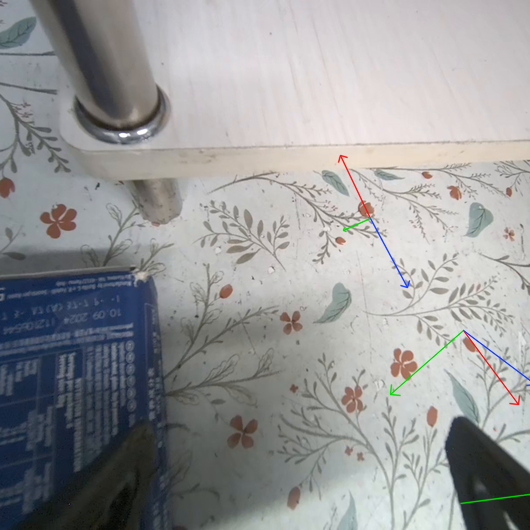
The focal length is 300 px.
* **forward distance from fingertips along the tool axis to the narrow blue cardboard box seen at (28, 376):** 12 mm.
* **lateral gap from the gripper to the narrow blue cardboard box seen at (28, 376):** Left by 92 mm.
